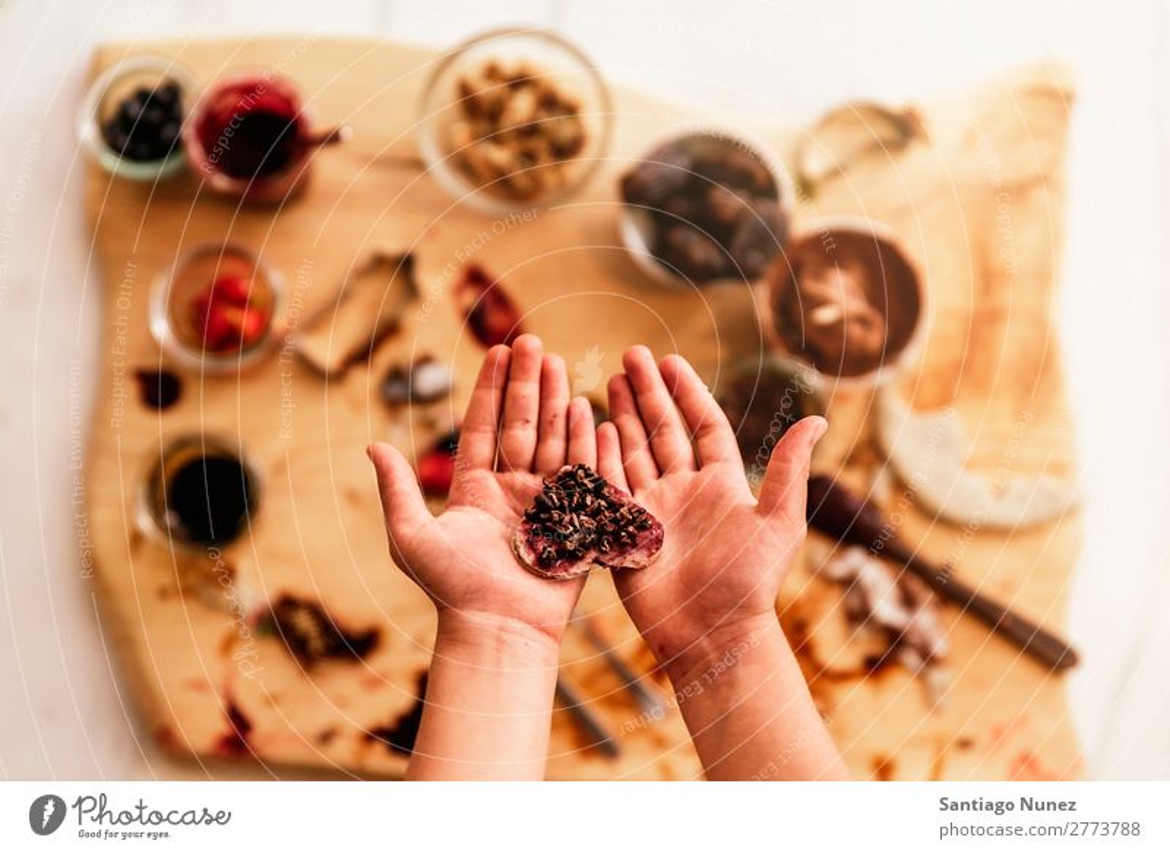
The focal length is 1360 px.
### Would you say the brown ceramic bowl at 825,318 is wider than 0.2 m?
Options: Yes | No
No

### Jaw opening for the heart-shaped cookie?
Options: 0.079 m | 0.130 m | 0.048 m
0.079 m

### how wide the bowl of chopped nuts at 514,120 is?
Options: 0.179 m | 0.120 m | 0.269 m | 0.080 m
0.120 m

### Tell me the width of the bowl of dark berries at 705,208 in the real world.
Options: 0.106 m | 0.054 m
0.106 m

